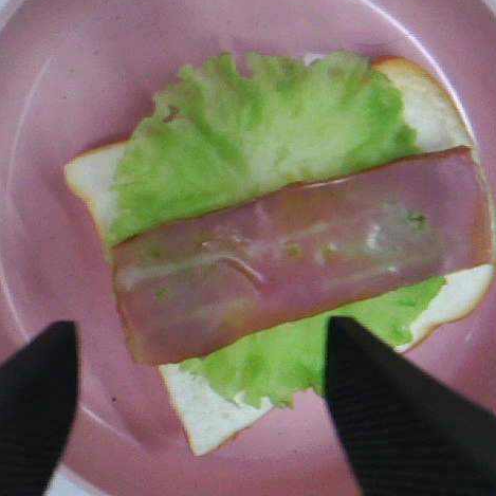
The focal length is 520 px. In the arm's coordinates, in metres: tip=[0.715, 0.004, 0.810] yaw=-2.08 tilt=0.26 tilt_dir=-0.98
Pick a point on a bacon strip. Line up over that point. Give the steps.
Bacon strip: pixel (306, 250)
Spot straight below the gripper: (182, 307)
Error right in the picture ≈ 0.039 m
Error up in the picture ≈ 0.017 m
Picture right, in the arm's axes = (cos(yaw), sin(yaw)) = (cos(-2.08), sin(-2.08)) = (-0.487, -0.873)
Picture up, in the arm's axes = (-sin(yaw), cos(yaw)) = (0.873, -0.487)
Move = error right × picture right + error up × picture up = 0.039 × (-0.487, -0.873) + 0.017 × (0.873, -0.487) = (-0.004, -0.042) m
Target = tip + move = (0.715, 0.004) + (-0.004, -0.042) = (0.711, -0.038) m
Distance to move = √((-0.004)² + (-0.042)²) = 0.042 m
Lined up already (within 0.02 m)? 0.042 ≥ 0.02, so no
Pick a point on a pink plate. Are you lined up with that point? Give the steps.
Pink plate: pixel (65, 73)
Spot straight below the gripper: (182, 307)
Error right in the picture ≈ -0.037 m
Error up in the picture ≈ 0.072 m
Picture right, in the arm's axes = (cos(yaw), sin(yaw)) = (cos(-2.08), sin(-2.08)) = (-0.487, -0.873)
Picture up, in the arm's axes = (-sin(yaw), cos(yaw)) = (0.873, -0.487)
Move = error right × picture right + error up × picture up = -0.037 × (-0.487, -0.873) + 0.072 × (0.873, -0.487) = (0.081, -0.003) m
Target = tip + move = (0.715, 0.004) + (0.081, -0.003) = (0.796, 0.001) m
Distance to move = √(0.081² + (-0.003)²) = 0.081 m
Lined up (within 0.02 m)? 0.081 ≥ 0.02, so no
